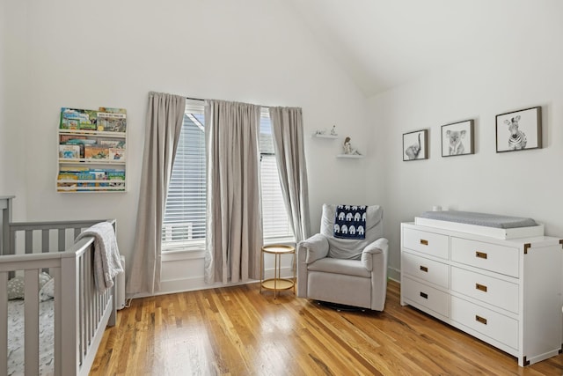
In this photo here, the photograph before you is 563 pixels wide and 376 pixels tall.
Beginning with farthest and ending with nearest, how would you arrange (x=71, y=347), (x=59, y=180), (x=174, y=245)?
(x=174, y=245), (x=59, y=180), (x=71, y=347)

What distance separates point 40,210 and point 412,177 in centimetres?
380

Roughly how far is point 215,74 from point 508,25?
8.97ft

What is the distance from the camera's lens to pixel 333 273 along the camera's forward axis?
289 cm

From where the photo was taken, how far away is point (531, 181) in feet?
7.82

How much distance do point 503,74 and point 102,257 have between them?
129 inches

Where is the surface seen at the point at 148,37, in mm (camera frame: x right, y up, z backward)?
(-1376, 1553, -3188)

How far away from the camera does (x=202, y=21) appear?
341 cm

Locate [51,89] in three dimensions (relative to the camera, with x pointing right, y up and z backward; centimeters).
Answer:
(-213, 91, -285)

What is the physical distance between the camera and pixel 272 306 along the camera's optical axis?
9.71ft

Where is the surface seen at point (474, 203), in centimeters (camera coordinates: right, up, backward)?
(178, -15, -284)

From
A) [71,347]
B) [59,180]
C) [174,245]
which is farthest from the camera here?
[174,245]

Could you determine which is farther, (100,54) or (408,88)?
(408,88)

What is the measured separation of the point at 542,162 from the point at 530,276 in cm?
89

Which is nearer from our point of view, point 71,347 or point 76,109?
point 71,347

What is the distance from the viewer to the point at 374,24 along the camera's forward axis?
3.23m

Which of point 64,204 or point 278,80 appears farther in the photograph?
point 278,80

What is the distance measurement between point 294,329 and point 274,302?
2.01ft

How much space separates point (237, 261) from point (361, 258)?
133cm

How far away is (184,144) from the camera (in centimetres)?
339

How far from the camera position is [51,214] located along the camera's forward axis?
2.86 metres

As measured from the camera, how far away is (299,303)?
3.05 metres

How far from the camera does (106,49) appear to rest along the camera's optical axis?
3035 millimetres
